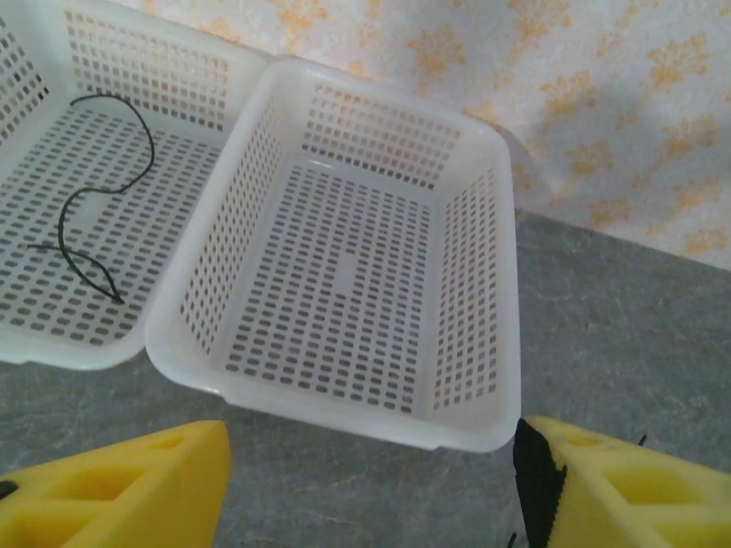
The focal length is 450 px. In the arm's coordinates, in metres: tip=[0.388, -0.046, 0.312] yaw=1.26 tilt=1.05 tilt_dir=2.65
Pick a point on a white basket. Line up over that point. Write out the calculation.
White basket: pixel (338, 291)
Spot straight below the gripper: (255, 529)
Offset right in the picture ≈ 0.055 m
Offset up in the picture ≈ 0.207 m
Picture right, in the arm's axes = (cos(yaw), sin(yaw)) = (cos(1.26), sin(1.26)) = (0.306, 0.952)
Picture up, in the arm's axes = (-sin(yaw), cos(yaw)) = (-0.952, 0.306)
Move = offset right × picture right + offset up × picture up = 0.055 × (0.306, 0.952) + 0.207 × (-0.952, 0.306) = (-0.180, 0.116) m
Goal = tip + move = (0.388, -0.046) + (-0.180, 0.116) = (0.208, 0.070) m
Length of the move = √((-0.180)² + 0.116²) = 0.214 m
Lined up before moving (within 0.02 m)? 0.214 ≥ 0.02, so no
